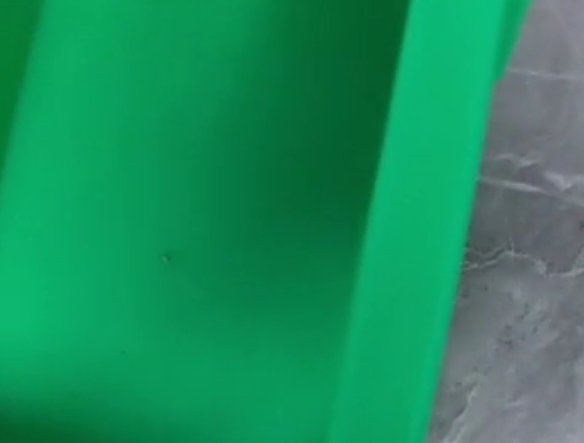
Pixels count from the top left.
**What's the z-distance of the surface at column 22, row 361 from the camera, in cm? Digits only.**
16.4

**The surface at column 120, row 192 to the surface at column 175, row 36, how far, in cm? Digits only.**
3.8

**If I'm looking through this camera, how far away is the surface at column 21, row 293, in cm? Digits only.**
16.4

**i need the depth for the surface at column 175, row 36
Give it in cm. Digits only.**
15.9

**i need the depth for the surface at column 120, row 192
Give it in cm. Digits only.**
16.0

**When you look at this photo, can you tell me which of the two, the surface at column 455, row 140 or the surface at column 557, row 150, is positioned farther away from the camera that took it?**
surface at column 557, row 150

